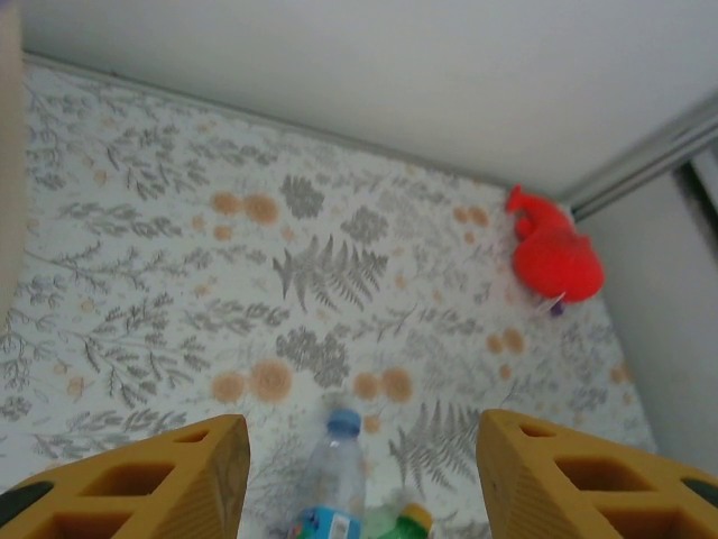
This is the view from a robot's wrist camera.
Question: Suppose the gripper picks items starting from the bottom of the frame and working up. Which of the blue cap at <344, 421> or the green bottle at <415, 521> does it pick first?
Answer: the green bottle

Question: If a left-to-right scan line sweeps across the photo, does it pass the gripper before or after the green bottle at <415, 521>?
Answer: before

